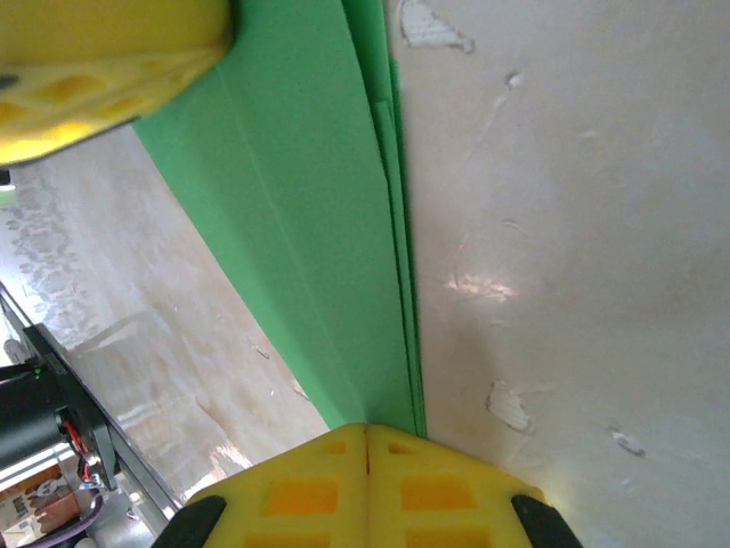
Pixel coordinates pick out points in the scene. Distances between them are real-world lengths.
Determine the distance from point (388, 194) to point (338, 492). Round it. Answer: Approximately 0.05 metres.
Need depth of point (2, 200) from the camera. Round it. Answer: Approximately 0.34 metres.
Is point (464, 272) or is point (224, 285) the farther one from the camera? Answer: Point (224, 285).
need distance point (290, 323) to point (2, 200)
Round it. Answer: Approximately 0.36 metres.
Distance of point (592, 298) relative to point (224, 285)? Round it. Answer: Approximately 0.09 metres.
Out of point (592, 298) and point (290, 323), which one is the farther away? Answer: Point (290, 323).
